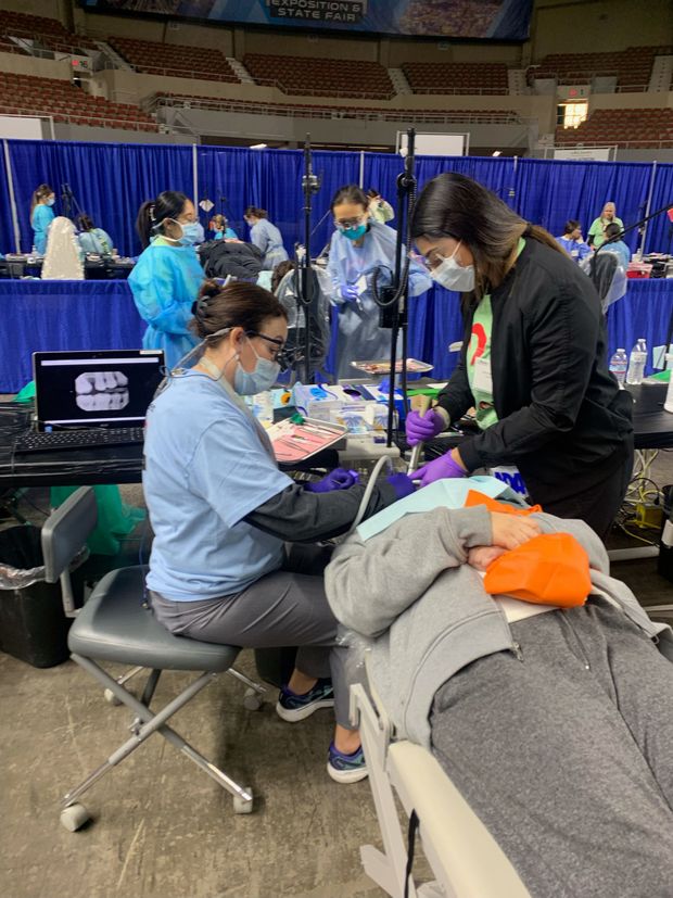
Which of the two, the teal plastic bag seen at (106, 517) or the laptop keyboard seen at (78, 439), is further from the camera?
teal plastic bag

